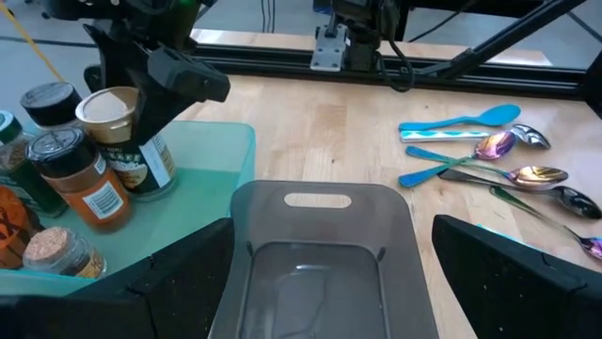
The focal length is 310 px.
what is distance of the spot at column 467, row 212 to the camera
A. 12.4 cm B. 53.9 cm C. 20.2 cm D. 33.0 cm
D
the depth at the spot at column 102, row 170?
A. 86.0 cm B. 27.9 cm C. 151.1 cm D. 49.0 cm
B
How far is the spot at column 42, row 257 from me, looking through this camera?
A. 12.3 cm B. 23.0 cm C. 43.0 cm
B
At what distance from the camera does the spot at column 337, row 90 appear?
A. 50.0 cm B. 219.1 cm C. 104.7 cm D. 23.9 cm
A
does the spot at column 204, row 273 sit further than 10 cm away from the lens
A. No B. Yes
A
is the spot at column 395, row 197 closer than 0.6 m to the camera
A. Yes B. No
A
